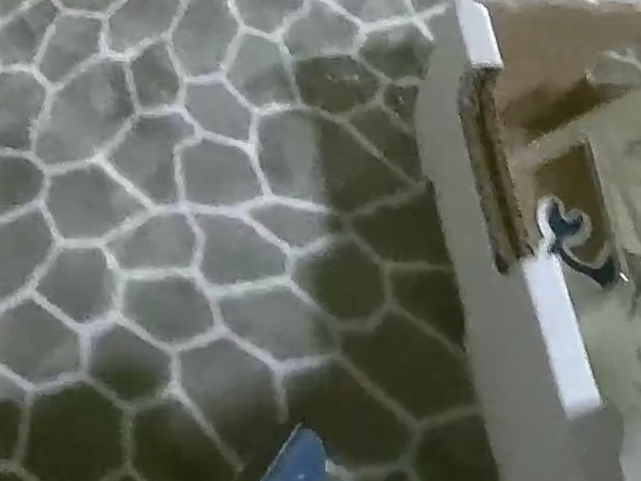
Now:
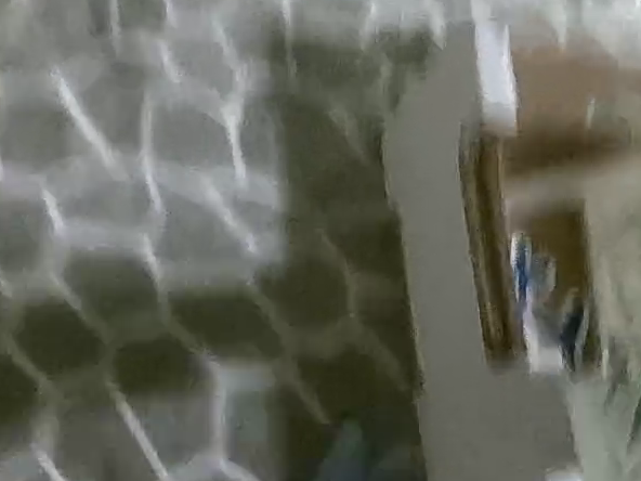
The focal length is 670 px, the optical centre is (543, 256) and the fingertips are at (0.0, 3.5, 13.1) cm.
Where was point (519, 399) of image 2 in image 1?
[527, 319]
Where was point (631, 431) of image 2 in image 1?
out of view
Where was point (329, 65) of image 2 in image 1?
[331, 86]
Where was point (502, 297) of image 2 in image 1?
[510, 224]
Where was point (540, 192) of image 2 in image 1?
[550, 141]
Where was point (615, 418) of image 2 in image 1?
[640, 327]
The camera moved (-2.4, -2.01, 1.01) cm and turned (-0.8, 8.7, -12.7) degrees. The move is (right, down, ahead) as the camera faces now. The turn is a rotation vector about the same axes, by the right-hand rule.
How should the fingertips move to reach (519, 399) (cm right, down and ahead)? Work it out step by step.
In image 1: (527, 319)
Lens distortion: small
With the camera's turn undone = (527, 319) rotated by (0.8, -8.7, 12.7) degrees = (412, 294)
Shift in x = 412 - 519 = -107 px
Pixels from centre = 412 - 543 = -131 px
Depth = (focal length · move right - pixels from centre · move ahead) / shift = (670 · (-2.4) - (-131) · 1.01) / (-107) = (-1608 - (-132.31)) / (-107) = -1475.69 / (-107) = 13.8 cm
Right of the camera = (x - centre x) · depth / focal length = (519 - 543) · 13.8 / 670 = -0.5 cm
Down from the camera = (y - centre y) · depth / focal length = (399 - 256) · 13.8 / 670 = 2.9 cm
Offset = (right, down, depth) - fingertips = (-0.5, 2.9, 13.8) - (0.0, 3.5, 13.1) = (-0.5, -0.6, 0.7) cm
Between the fingers? maybe
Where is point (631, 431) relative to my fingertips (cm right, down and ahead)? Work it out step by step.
In image 1: out of view, so can't triangulate
Depth by eye ≈ 16.7 cm
Right of the camera ≈ 2.3 cm
Down from the camera ≈ 4.5 cm
Offset = (right, down, depth) - fingertips = (2.3, 4.5, 16.7) - (0.0, 3.5, 13.1) = (2.3, 1.0, 3.6) cm
Between the fingers? no
